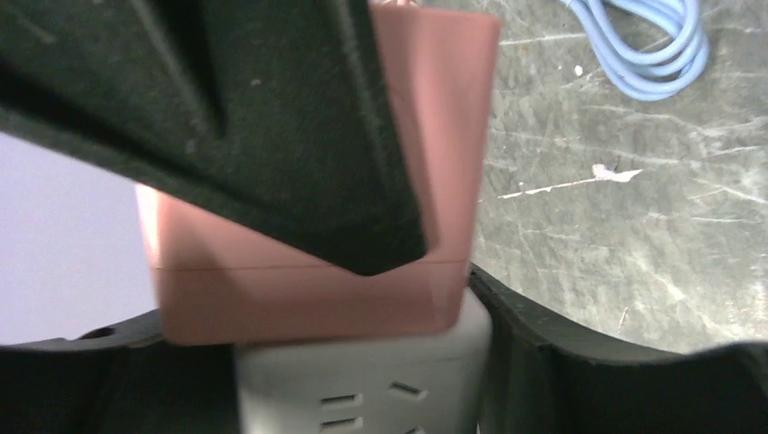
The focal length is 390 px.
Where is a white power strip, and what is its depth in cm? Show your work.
Position in the image: (382, 386)
Endpoints: (235, 361), (484, 361)
Size in pixels = 484 - 235 = 249 px
Actual size ≈ 5.2 cm
Distance = focal length · actual size / size in pixels = 390 · 5.2 / 249 = 8.1 cm
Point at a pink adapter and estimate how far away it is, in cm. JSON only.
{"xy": [246, 291], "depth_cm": 6.8}
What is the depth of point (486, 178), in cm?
36.3
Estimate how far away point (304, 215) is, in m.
0.058
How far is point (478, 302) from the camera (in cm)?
9.4
